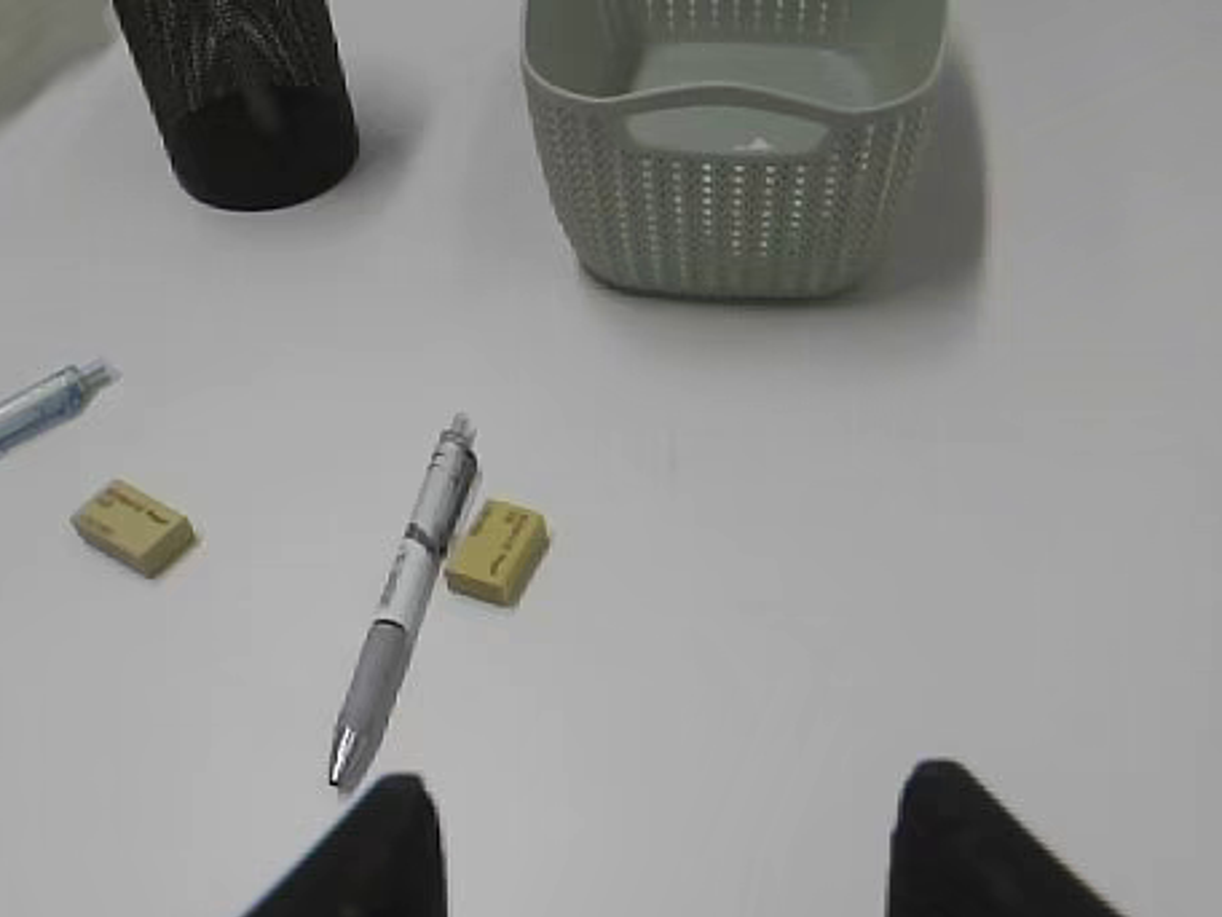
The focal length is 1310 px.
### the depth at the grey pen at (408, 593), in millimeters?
The camera is 404 mm from the grey pen at (408, 593).

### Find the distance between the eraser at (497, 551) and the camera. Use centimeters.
Its depth is about 41 cm.

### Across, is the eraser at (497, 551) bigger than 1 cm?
Yep.

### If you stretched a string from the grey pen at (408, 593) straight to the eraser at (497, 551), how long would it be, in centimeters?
My estimate is 3 cm.

